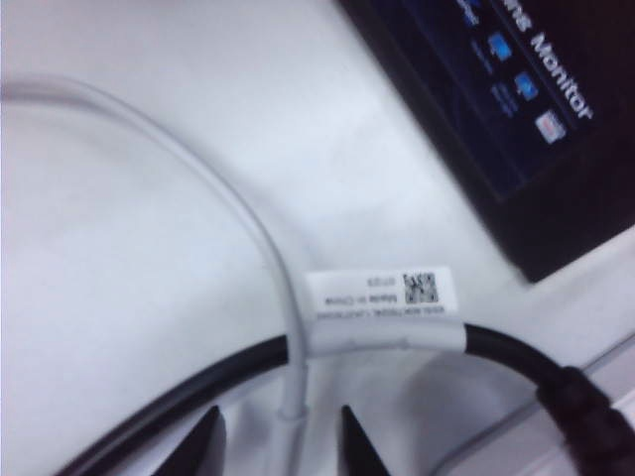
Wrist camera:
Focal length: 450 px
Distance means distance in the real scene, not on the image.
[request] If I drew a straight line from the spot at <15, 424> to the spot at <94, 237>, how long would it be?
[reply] approx. 4.7 cm
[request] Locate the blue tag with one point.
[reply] This photo doesn't show any blue tag.
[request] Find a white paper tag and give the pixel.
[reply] <382, 294>
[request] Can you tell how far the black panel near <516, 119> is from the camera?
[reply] approx. 14.7 cm
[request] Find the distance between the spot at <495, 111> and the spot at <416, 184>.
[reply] approx. 3.6 cm
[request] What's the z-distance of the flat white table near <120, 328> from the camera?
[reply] approx. 11.4 cm
